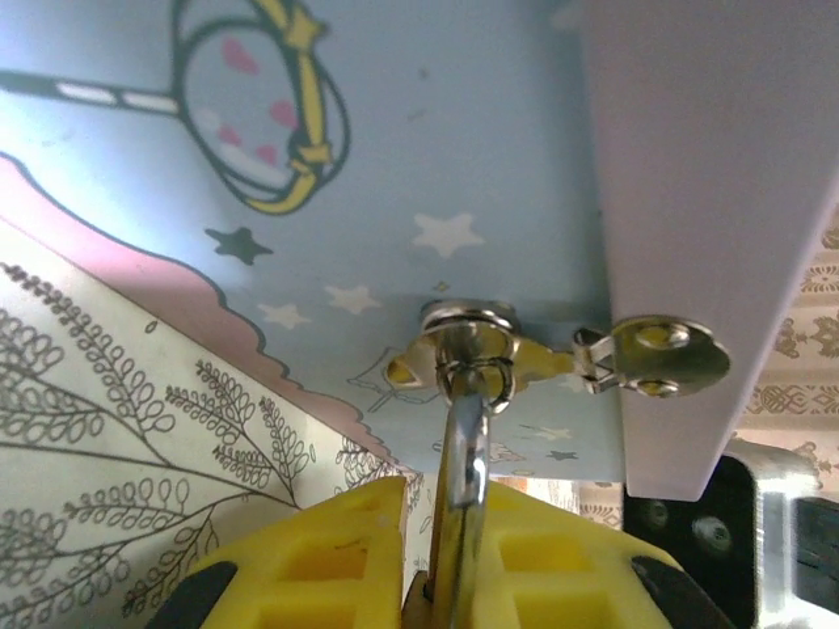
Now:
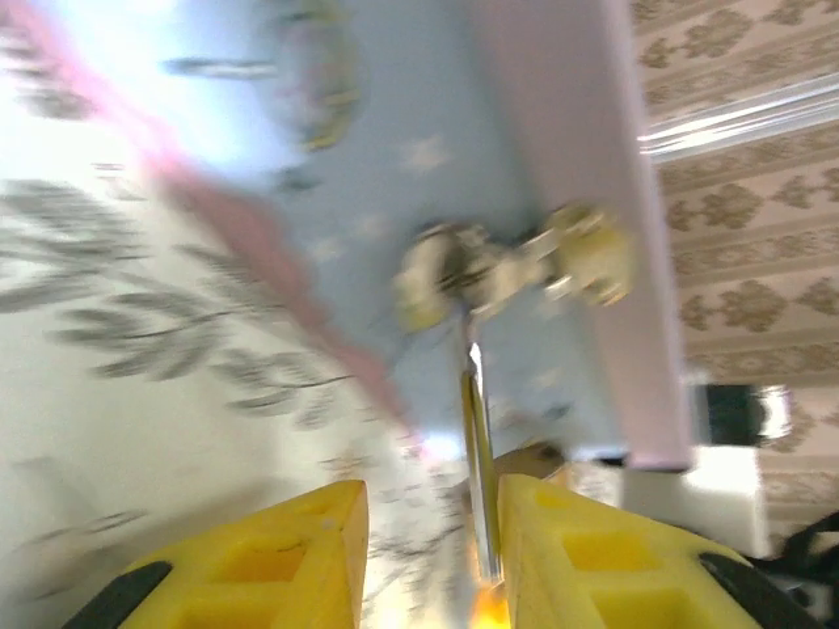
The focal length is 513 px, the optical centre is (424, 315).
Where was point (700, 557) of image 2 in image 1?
on the gripper
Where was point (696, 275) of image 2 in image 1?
hidden
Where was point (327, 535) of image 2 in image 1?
on the gripper
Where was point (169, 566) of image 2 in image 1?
on the gripper
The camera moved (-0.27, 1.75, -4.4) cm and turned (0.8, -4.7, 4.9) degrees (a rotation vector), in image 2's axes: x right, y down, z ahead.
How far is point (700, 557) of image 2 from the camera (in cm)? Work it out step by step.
In image 1: it moves with the camera, so can't triangulate
Estimated depth ≈ 6.2 cm
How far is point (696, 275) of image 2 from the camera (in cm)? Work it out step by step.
In image 1: hidden, so can't triangulate
Estimated depth ≈ 66.5 cm
